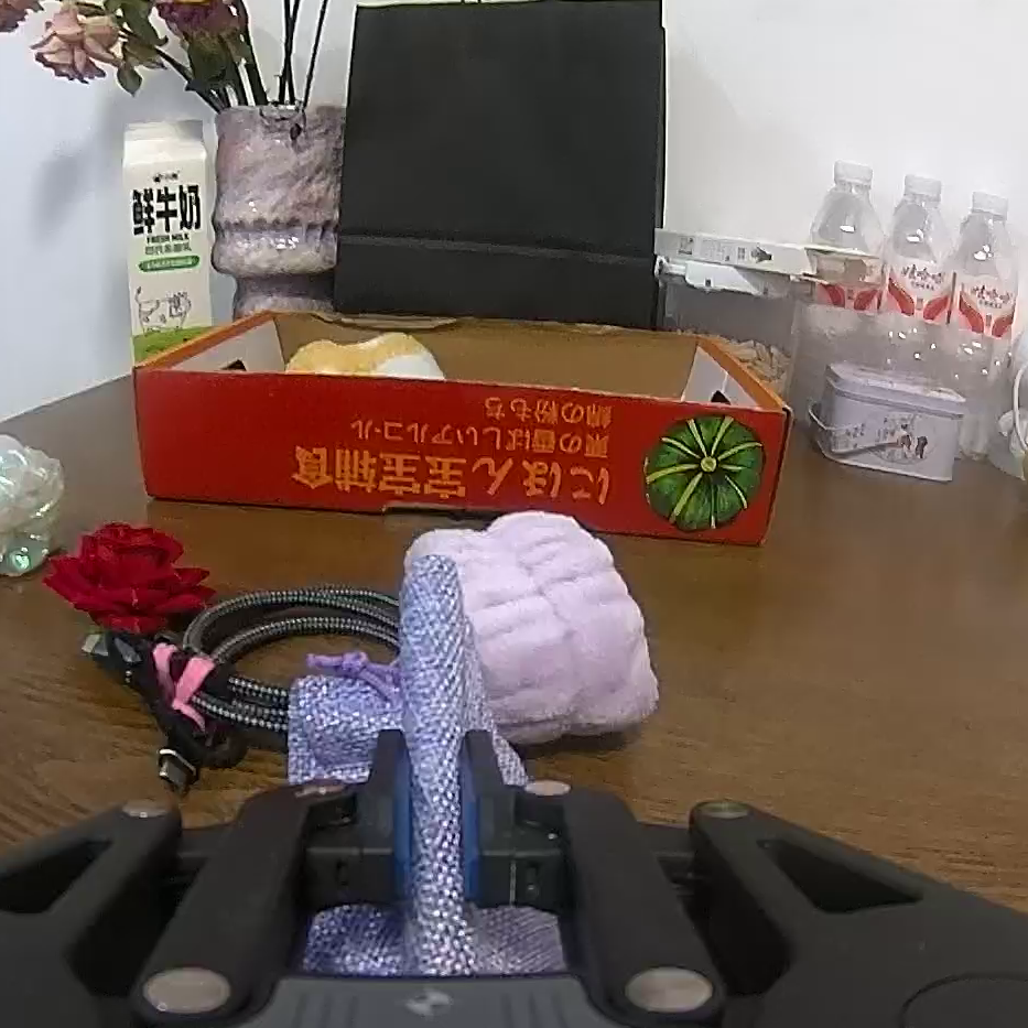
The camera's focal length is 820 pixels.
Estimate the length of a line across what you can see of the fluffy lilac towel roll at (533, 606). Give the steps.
Real size ≈ 7.2 cm
Edges: (486, 527), (610, 733)
Size in pixels = √((610 - 486)² + (733 - 527)²) = 240 px
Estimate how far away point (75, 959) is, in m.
0.059
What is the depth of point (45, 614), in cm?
30.4
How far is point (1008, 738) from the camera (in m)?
0.237
